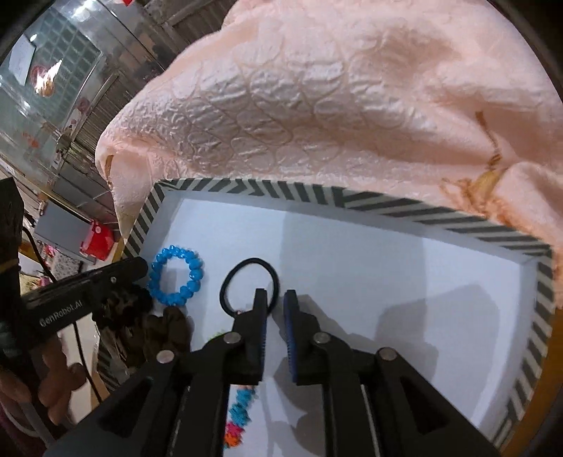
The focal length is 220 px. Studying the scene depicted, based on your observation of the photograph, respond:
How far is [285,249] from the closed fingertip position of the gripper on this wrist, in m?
0.036

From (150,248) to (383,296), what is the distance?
0.693 ft

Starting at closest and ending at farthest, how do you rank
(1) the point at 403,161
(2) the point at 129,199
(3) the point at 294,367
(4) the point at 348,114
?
(3) the point at 294,367, (4) the point at 348,114, (1) the point at 403,161, (2) the point at 129,199

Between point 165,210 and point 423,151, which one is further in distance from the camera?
point 165,210

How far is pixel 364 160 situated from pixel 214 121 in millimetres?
110

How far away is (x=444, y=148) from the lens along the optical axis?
0.094 meters

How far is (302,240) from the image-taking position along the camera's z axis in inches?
5.65

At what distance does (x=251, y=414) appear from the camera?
111 millimetres

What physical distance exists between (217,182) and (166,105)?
0.247 ft

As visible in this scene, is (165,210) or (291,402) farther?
(165,210)

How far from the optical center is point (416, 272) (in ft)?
0.346

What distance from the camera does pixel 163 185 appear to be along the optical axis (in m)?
0.195

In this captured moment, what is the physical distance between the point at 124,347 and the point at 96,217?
8.456ft

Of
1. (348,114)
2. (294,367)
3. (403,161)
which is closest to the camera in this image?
(294,367)

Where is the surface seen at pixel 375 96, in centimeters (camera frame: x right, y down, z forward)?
(5.3, -7.3, 8.3)

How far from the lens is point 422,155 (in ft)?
0.351

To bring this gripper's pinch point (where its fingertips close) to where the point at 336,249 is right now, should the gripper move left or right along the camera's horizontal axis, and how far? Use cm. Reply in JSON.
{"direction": "right", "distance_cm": 4.0}

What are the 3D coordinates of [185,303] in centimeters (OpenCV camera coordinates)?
(-7.3, 5.3, 16.6)

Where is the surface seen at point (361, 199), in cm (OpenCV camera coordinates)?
(4.7, -2.1, 10.6)

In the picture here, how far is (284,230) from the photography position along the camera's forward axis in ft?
0.498

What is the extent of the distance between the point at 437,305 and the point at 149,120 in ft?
0.827

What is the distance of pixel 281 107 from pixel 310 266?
0.325 ft

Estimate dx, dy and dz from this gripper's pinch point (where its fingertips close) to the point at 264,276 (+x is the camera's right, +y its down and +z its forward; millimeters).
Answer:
(-7, -12, 17)

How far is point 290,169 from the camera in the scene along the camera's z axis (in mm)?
170

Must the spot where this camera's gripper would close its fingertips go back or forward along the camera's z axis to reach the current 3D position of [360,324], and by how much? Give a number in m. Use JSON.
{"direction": "back", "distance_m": 0.019}

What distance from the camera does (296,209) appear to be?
14.7 cm

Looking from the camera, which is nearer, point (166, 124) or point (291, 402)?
point (291, 402)
